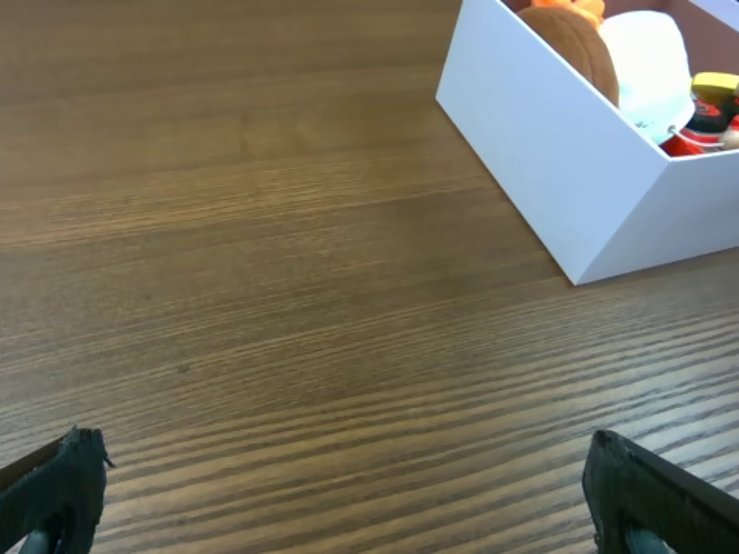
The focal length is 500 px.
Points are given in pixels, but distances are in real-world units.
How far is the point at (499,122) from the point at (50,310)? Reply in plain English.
About 282 millimeters.

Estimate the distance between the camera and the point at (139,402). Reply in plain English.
About 213 millimeters from the camera.

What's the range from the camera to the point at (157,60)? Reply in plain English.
I'd estimate 375 millimeters.

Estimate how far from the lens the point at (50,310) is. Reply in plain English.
The depth is 233 millimeters.

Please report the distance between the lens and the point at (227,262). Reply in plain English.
266 millimeters.

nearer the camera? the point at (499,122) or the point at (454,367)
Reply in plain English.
Pretty sure it's the point at (454,367).

